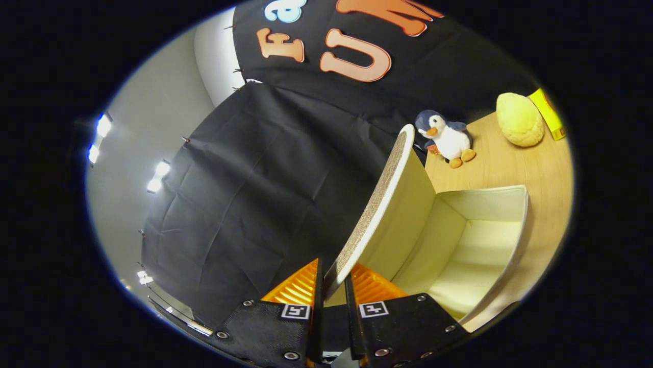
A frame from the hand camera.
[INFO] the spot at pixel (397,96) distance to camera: 25.8 inches
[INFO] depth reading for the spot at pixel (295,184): 36.0 inches
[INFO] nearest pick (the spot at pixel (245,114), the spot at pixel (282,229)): The spot at pixel (282,229)
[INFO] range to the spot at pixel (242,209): 32.3 inches
